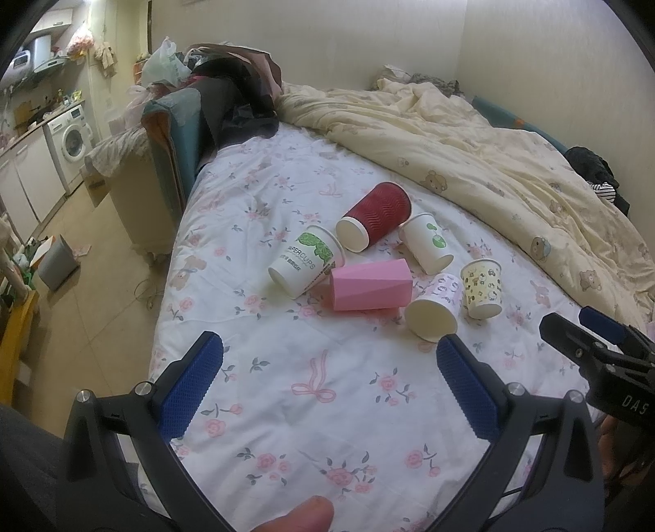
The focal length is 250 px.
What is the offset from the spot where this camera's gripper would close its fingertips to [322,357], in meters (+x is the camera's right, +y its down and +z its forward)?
(-0.007, 0.072, 0.140)

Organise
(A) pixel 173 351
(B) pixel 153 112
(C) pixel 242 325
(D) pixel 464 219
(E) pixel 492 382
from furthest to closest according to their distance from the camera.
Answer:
(D) pixel 464 219 → (B) pixel 153 112 → (C) pixel 242 325 → (A) pixel 173 351 → (E) pixel 492 382

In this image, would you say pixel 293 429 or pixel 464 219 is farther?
pixel 464 219

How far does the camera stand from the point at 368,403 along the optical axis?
23.7 centimetres

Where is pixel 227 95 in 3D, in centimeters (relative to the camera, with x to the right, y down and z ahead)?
(-35.9, -59.2, 69.4)

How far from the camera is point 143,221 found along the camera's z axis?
2.343ft

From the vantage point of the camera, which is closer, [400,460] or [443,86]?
[400,460]

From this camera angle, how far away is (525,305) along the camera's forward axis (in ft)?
1.09

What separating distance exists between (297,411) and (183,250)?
294 millimetres

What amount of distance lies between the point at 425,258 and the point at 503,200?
287 millimetres

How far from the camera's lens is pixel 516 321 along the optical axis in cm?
32.1

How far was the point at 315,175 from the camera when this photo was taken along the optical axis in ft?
1.80

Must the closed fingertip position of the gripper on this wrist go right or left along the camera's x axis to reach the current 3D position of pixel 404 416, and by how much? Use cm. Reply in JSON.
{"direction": "right", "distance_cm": 8.1}

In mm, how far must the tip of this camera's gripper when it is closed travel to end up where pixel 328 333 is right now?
170

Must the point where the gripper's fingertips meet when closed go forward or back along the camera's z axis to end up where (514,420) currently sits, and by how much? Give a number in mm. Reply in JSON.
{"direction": "back", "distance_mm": 83}

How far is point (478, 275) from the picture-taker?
1.045 feet

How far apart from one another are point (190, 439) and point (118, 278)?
3.464 feet

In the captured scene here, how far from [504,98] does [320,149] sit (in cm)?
129.3

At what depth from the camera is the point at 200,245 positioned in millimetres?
354

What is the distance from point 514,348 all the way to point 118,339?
113.1 centimetres

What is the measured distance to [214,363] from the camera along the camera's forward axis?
0.322 feet

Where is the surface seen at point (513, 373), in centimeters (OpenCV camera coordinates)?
(25.7, 15.5, 25.7)

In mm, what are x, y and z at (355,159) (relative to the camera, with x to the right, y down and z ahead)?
(70, -280, 643)

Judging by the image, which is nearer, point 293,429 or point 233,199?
point 293,429

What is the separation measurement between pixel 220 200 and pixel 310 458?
43.5cm

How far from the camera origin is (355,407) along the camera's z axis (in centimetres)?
23.3

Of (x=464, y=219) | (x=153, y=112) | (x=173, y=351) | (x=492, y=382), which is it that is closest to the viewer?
(x=492, y=382)
